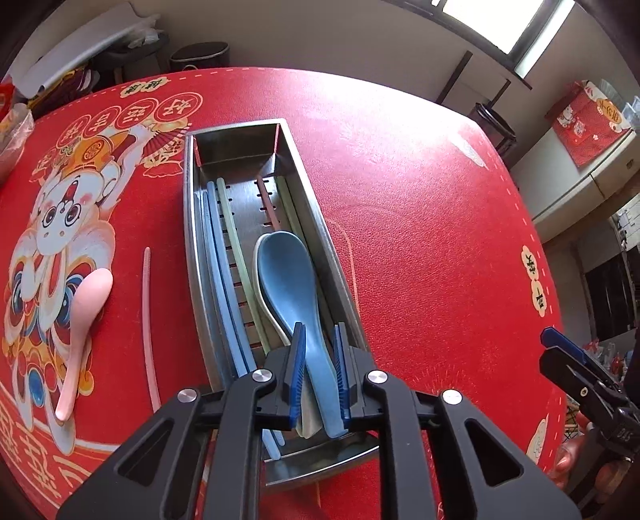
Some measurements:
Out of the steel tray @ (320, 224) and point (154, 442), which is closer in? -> Point (154, 442).
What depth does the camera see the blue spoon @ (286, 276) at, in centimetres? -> 16.4 centimetres.
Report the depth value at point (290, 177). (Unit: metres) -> 0.200 metres.
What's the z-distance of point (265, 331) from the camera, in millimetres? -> 168 millimetres.
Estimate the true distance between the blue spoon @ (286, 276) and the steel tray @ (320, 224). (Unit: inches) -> 1.7 inches.
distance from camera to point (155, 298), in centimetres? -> 15.9 centimetres.
